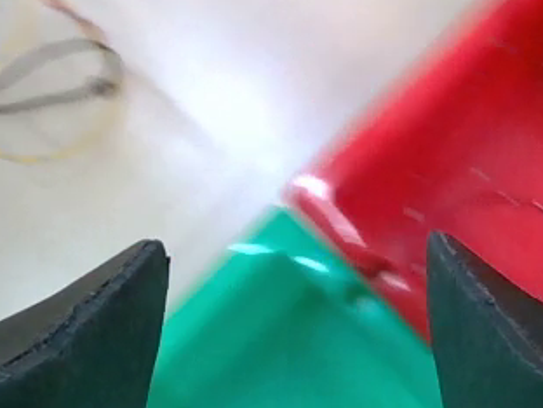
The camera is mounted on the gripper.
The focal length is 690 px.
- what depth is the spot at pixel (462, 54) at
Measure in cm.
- 20.1 cm
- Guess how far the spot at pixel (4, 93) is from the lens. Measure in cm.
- 32.3 cm
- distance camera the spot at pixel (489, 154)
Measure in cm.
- 26.5 cm
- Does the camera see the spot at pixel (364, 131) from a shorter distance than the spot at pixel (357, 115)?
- yes
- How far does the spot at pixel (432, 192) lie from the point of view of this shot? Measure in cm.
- 26.7 cm
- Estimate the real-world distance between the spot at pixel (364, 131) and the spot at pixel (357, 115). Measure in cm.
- 8.4 cm
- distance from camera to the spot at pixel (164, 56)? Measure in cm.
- 30.9 cm
